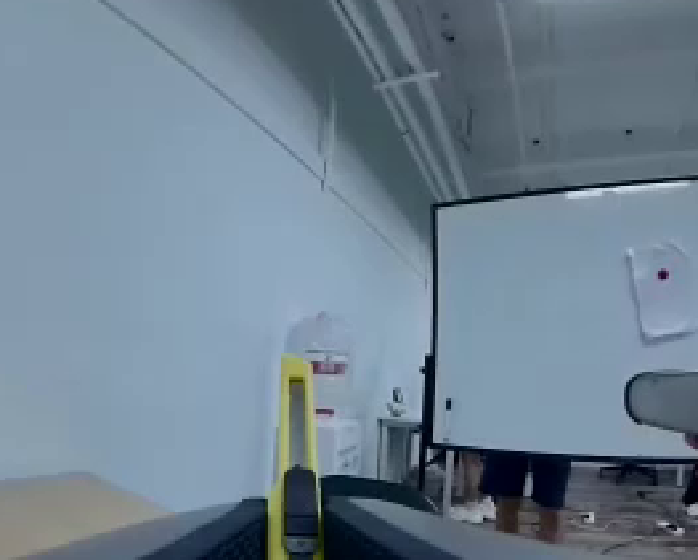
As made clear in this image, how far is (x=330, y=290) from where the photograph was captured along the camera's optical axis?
2113mm

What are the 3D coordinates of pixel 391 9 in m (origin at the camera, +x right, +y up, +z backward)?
(0.219, 1.214, -1.653)

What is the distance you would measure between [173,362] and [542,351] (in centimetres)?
113.7

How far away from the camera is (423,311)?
3.826 m

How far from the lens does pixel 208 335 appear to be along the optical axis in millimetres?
1271

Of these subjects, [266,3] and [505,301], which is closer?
[505,301]

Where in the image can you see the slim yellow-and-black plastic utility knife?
[295, 487]

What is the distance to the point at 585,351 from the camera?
1.139m

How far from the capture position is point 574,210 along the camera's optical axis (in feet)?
4.086

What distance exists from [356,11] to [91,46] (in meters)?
1.226

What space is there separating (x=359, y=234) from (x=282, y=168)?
2.836 feet

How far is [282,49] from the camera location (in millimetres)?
1840

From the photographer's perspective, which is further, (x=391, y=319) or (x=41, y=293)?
(x=391, y=319)

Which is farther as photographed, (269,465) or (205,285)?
(269,465)

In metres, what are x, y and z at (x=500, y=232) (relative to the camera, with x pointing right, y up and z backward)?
(0.510, 0.163, -1.340)

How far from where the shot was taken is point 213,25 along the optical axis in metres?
1.378

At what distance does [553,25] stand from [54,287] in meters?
3.437

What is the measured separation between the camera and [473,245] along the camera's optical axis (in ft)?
4.489
